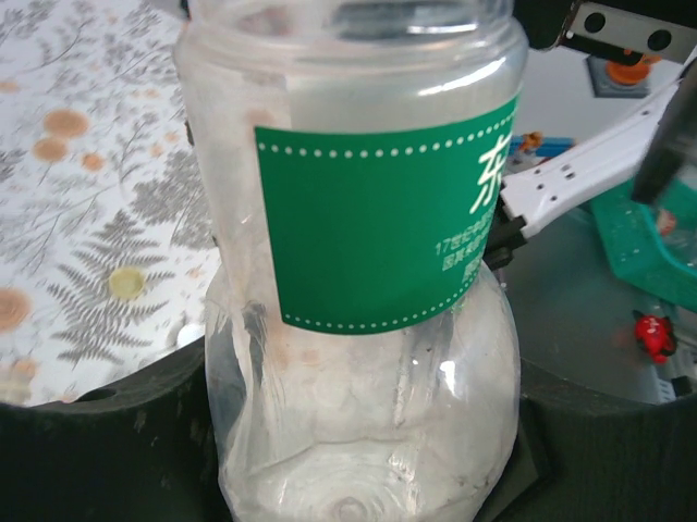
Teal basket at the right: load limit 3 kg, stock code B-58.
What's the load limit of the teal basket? The teal basket's load limit is 3 kg.
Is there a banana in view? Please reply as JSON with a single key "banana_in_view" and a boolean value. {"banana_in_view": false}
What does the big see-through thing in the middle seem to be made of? It seems to be made of clear plastic.
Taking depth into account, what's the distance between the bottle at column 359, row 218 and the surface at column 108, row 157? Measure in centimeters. About 48.0 cm.
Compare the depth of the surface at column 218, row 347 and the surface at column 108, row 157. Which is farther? The surface at column 108, row 157.
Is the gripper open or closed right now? Open, around a bottle
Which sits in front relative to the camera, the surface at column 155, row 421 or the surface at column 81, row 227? The surface at column 155, row 421.
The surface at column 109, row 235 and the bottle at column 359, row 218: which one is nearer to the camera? The bottle at column 359, row 218.
